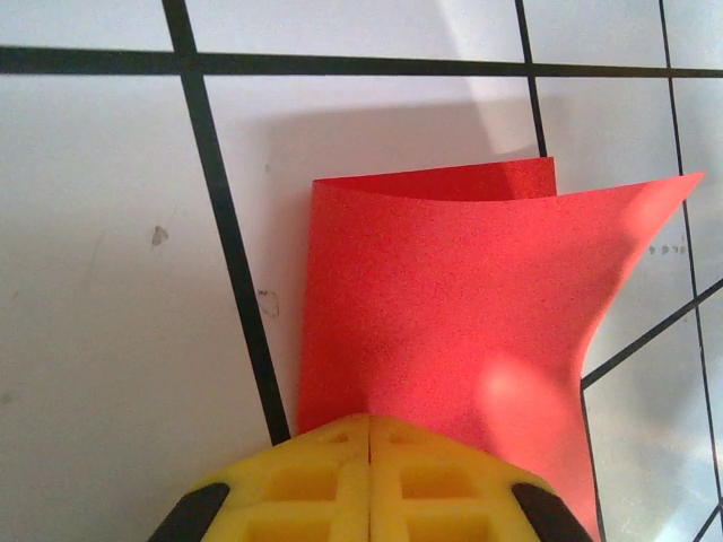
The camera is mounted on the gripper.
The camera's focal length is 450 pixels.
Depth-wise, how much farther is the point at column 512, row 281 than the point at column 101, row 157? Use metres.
0.048 m
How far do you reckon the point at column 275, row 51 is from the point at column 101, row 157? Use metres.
0.038 m
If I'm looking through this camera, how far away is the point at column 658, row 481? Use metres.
0.175 m
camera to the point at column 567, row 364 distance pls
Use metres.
0.135 m
